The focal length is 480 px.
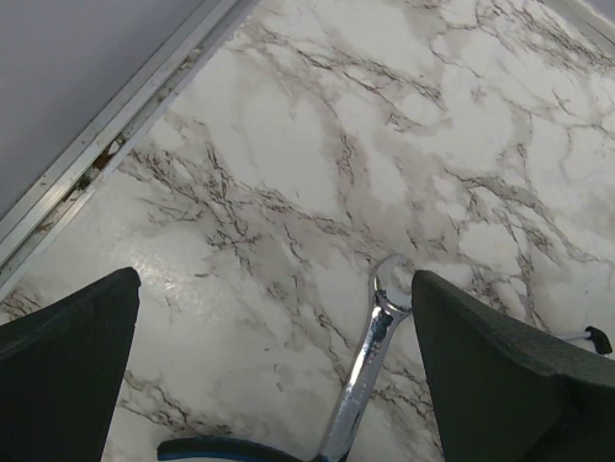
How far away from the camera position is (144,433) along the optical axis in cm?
29.6

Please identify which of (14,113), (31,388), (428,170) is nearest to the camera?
(31,388)

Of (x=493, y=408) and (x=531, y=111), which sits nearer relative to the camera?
(x=493, y=408)

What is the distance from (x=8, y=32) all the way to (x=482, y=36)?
0.373 meters

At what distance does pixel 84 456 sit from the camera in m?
0.111

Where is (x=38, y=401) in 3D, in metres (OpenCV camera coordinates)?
(-0.051, 0.033, 0.091)

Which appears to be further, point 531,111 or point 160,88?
point 531,111

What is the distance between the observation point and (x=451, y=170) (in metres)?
0.394

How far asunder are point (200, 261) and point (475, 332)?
0.250m

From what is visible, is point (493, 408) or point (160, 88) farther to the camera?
point (160, 88)

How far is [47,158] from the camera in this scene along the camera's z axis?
0.330 metres

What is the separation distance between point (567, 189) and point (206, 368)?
0.336 m

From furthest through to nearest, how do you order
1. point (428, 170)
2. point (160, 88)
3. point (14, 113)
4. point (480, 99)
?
point (480, 99) → point (428, 170) → point (160, 88) → point (14, 113)

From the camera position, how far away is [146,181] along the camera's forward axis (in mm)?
326

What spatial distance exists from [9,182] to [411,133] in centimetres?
29.5

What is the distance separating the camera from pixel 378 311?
352 millimetres

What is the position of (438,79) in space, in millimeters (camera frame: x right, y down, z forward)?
(111, -129, 408)

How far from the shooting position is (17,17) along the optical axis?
237 mm

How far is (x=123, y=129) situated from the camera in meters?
0.339

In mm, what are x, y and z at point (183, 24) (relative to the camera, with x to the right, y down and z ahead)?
(-100, -166, 381)

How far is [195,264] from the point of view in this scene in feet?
1.062

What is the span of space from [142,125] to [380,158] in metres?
0.180

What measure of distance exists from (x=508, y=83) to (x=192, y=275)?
32.0 centimetres
